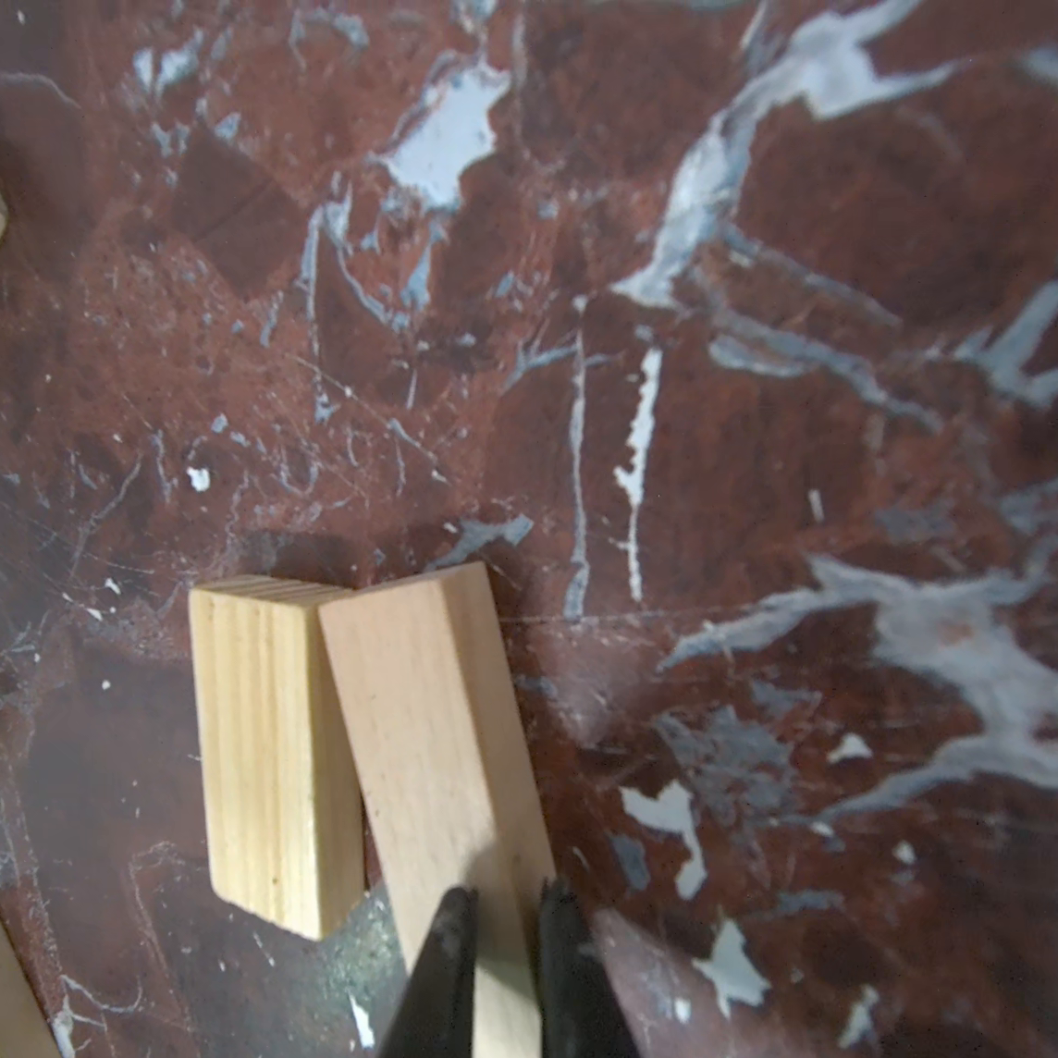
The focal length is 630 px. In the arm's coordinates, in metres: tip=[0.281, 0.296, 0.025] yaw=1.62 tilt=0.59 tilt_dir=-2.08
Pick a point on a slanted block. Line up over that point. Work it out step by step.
Slanted block: pixel (432, 731)
Spot straight below the gripper: (490, 916)
Gap right in the picture ≈ -0.011 m
Gap up in the picture ≈ 0.026 m
Picture right, in the arm's axes = (cos(yaw), sin(yaw)) = (cos(1.62), sin(1.62)) = (-0.049, 0.999)
Picture up, in the arm's axes = (-sin(yaw), cos(yaw)) = (-0.999, -0.049)
Move = gap right · picture right + gap up · picture up = -0.011 · (-0.049, 0.999) + 0.026 · (-0.999, -0.049) = (-0.025, -0.012) m
Goal = tip + move = (0.281, 0.296) + (-0.025, -0.012) = (0.256, 0.284) m
Distance to move = √((-0.025)² + (-0.012)²) = 0.028 m
Already lined up (within 0.02 m)? 0.028 ≥ 0.02, so no
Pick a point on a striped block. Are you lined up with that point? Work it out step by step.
Striped block: pixel (273, 759)
Spot straight below the gripper: (490, 916)
Gap right in the picture ≈ -0.044 m
Gap up in the picture ≈ 0.013 m
Picture right, in the arm's axes = (cos(yaw), sin(yaw)) = (cos(1.62), sin(1.62)) = (-0.049, 0.999)
Picture up, in the arm's axes = (-sin(yaw), cos(yaw)) = (-0.999, -0.049)
Move = gap right · picture right + gap up · picture up = -0.044 · (-0.049, 0.999) + 0.013 · (-0.999, -0.049) = (-0.011, -0.045) m
Goal = tip + move = (0.281, 0.296) + (-0.011, -0.045) = (0.270, 0.251) m
Distance to move = √((-0.011)² + (-0.045)²) = 0.046 m
Lined up (within 0.02 m)? 0.046 ≥ 0.02, so no
